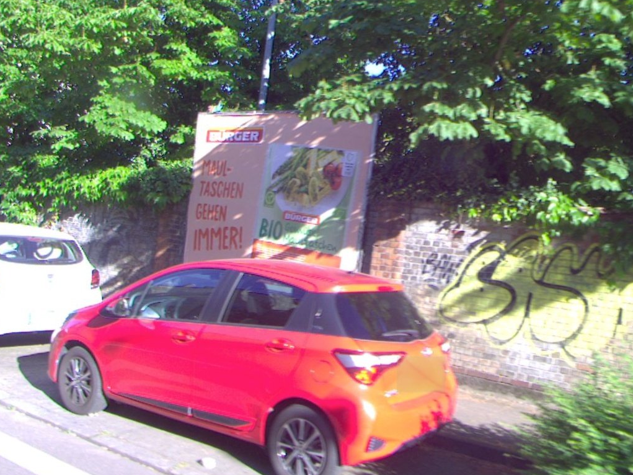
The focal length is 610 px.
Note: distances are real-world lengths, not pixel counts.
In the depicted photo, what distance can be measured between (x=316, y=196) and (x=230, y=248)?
189 centimetres

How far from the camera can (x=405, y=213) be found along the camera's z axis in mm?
8108

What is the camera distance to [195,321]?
195 inches

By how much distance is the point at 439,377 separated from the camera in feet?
15.7

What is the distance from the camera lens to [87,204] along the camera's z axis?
1258cm

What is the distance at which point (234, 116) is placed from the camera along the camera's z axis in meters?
10.4

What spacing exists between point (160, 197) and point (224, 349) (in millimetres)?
6547

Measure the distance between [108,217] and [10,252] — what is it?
4.52 m

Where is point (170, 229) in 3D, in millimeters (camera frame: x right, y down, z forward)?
(-2468, -117, 11010)

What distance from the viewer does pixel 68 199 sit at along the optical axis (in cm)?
1283

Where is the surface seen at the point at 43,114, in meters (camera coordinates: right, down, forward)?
(-6.26, -2.72, 15.50)

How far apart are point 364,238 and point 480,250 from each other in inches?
68.6

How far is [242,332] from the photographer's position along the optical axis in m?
4.65

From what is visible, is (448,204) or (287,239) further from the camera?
(287,239)

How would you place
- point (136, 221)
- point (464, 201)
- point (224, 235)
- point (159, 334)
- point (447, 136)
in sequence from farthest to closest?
1. point (136, 221)
2. point (224, 235)
3. point (464, 201)
4. point (447, 136)
5. point (159, 334)

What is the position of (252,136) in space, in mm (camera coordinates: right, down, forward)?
(-984, -1531, 10103)

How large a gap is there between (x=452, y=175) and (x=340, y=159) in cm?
181

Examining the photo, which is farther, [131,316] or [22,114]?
[22,114]

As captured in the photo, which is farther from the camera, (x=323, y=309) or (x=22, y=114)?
(x=22, y=114)

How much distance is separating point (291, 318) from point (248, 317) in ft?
1.21

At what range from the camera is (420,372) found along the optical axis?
4.51 meters

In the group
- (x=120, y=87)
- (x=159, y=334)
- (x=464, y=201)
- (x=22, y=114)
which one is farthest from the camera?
(x=22, y=114)

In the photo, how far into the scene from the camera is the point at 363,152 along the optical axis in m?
8.71
